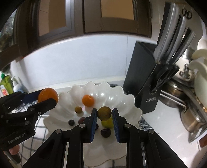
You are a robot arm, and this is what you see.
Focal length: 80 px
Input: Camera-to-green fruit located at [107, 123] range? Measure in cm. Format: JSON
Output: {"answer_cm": 20.5}
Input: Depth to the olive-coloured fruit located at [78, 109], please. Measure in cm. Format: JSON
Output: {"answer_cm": 26.4}
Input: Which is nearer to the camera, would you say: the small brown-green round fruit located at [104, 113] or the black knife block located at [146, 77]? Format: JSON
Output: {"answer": "small brown-green round fruit"}
